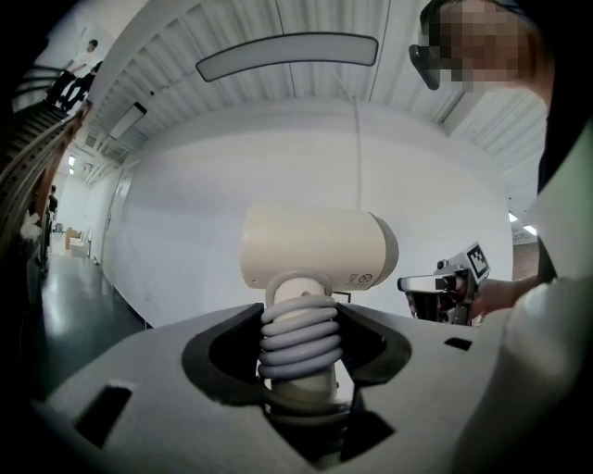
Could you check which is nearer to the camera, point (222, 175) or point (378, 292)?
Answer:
point (378, 292)
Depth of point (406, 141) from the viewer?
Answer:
841 mm
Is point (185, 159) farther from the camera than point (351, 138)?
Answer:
yes
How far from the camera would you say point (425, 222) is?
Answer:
734 mm
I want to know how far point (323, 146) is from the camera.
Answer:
918 mm
